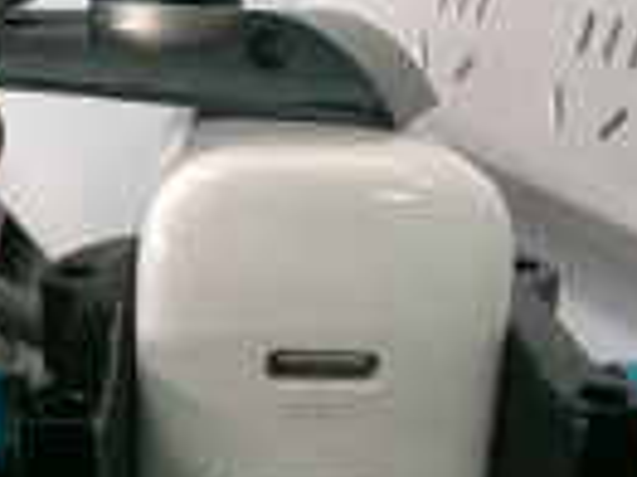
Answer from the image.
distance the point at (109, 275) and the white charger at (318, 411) Best guess: 2.5 cm.
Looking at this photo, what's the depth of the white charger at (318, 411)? 8.5 cm, roughly.
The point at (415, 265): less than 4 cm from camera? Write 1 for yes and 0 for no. 0
